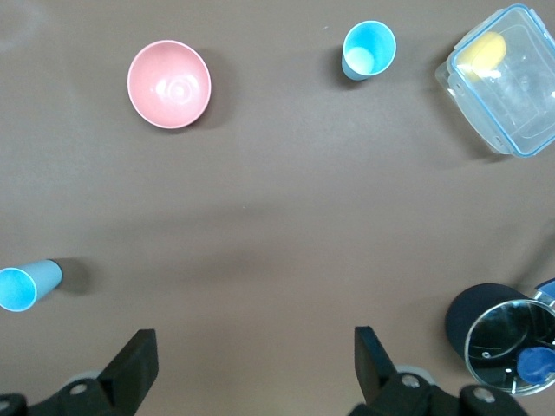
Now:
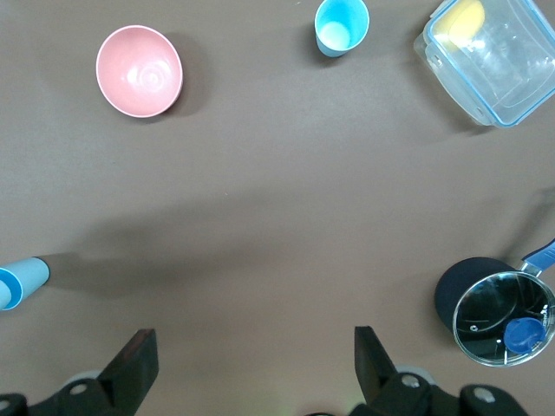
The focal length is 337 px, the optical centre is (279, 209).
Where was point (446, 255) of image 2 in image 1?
[458, 279]
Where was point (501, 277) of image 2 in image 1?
[515, 305]
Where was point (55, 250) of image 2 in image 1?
[70, 254]
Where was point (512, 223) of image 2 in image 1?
[525, 251]
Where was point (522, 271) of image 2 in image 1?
[535, 300]
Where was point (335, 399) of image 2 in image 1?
out of view
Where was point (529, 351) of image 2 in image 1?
[542, 382]
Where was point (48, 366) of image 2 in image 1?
[52, 370]
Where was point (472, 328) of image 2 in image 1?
[484, 354]
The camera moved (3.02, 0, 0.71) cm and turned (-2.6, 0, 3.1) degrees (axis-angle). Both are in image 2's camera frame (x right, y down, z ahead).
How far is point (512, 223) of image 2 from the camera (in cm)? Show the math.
Match in image 1: (525, 251)
Lens distortion: small
With the camera's turn undone = (525, 251) rotated by (2.6, 0, -3.1) degrees = (526, 222)
Shift in x = 526 - 512 = 14 px
Pixels from centre = 526 - 279 = 247 px
Depth = (focal length * move right - pixels from centre * move ahead) / shift = (337 * 3.02 - 247 * 0.71) / 14 = (1017.74 - 175.37) / 14 = 842.37 / 14 = 60.2 cm
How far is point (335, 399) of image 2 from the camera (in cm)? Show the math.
Match in image 1: out of view, so can't triangulate
Estimated depth ≈ 68.1 cm
